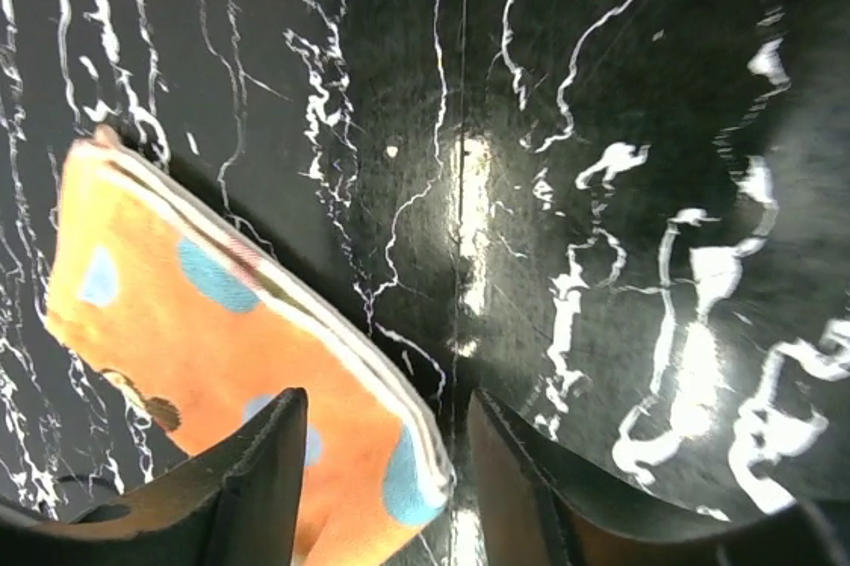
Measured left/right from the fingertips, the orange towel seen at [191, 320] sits 9.5 cm left.
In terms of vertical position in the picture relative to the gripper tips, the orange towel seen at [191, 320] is further up.
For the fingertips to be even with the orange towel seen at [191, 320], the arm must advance 10.6 cm.
